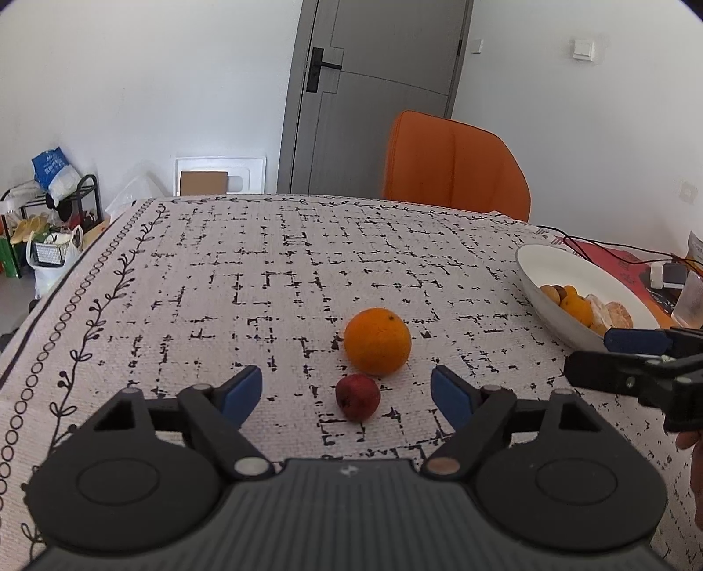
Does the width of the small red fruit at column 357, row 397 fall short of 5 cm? yes
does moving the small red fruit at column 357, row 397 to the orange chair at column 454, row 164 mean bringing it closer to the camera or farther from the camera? farther
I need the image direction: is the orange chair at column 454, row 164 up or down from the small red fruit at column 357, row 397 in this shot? up
